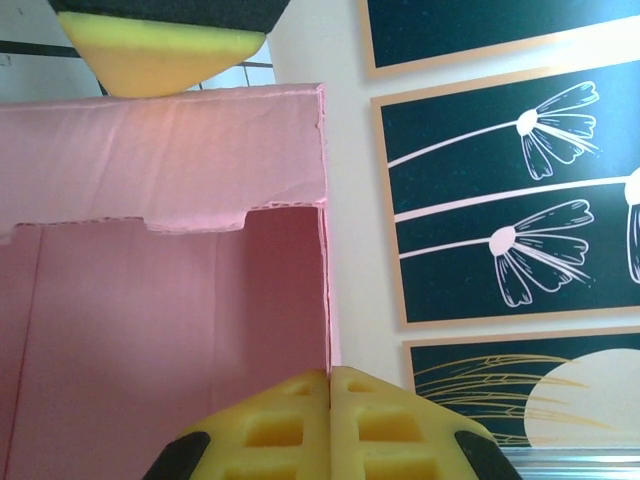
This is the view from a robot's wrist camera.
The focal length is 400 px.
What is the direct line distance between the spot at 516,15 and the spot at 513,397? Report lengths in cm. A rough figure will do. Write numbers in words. Fifty-two centimetres.
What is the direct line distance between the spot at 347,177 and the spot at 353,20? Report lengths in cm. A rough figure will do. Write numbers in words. Eighteen centimetres.
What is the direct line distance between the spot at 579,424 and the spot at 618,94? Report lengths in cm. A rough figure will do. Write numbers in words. Forty-eight centimetres.
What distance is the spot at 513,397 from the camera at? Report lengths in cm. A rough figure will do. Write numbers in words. Sixty-one centimetres.
